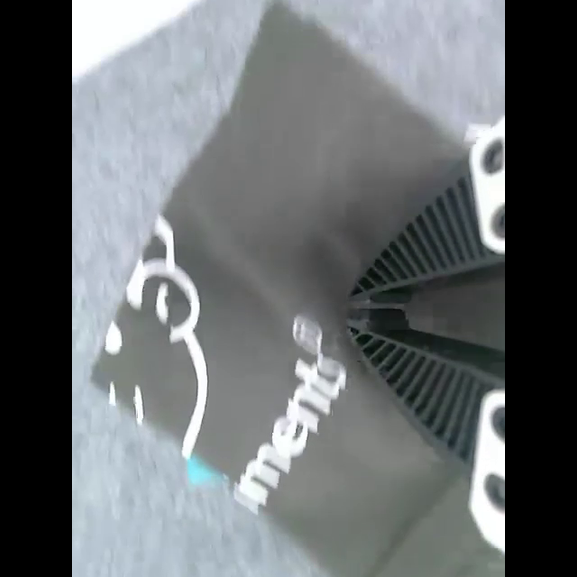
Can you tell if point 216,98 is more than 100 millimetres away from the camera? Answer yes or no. yes
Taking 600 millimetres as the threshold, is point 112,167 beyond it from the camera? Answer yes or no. no
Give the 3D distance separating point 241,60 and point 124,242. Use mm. 154 millimetres
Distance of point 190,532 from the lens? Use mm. 225 millimetres
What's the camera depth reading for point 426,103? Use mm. 243 millimetres
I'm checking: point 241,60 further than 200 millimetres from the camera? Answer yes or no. yes
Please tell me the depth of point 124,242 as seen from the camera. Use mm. 286 millimetres
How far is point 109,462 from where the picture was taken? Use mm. 250 millimetres
